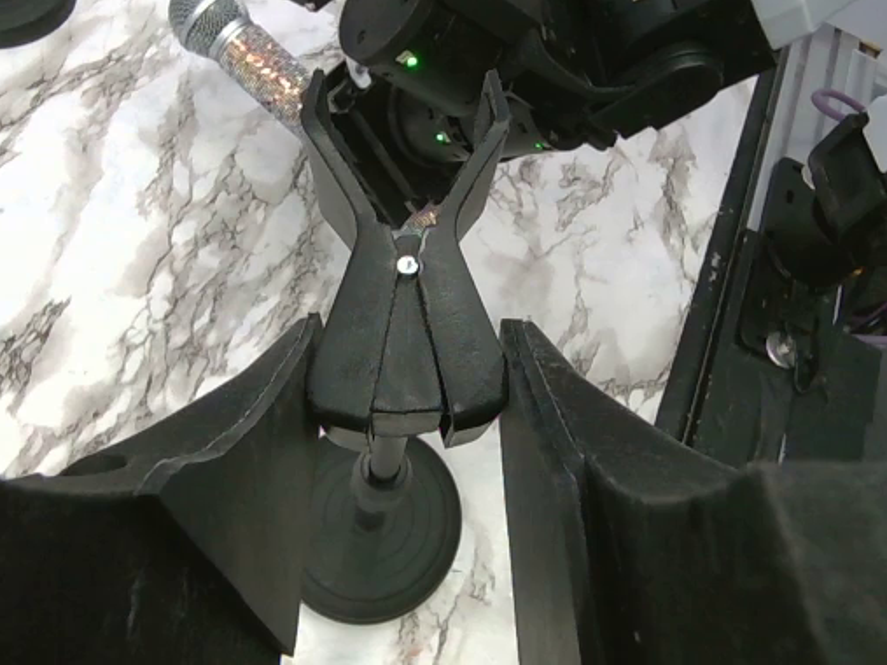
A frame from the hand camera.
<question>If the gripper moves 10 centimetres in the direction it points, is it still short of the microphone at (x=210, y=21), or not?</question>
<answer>yes</answer>
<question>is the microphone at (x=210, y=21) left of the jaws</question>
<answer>yes</answer>
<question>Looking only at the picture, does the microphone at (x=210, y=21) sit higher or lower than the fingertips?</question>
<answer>higher</answer>
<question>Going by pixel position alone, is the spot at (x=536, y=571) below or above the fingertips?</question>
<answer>below</answer>
